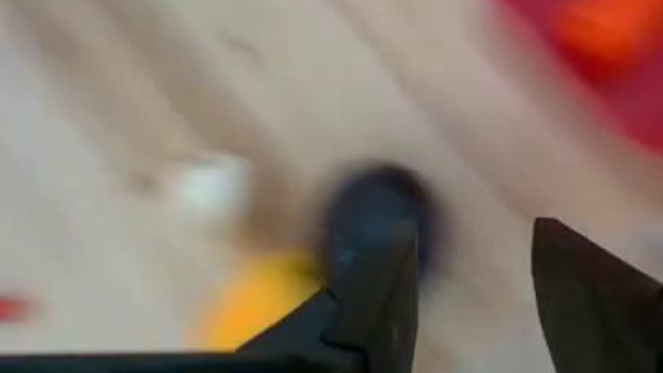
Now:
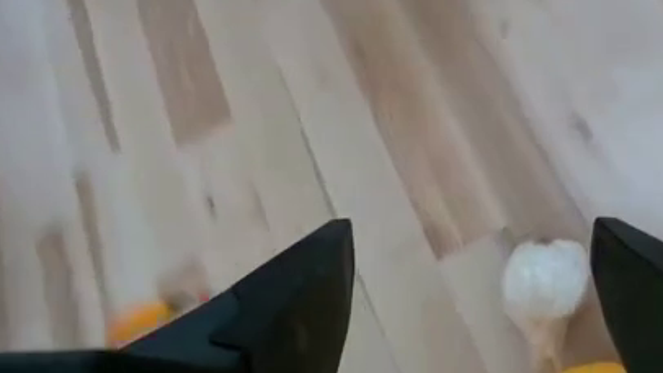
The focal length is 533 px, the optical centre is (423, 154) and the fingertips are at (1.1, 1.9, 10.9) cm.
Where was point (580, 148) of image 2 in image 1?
[237, 61]
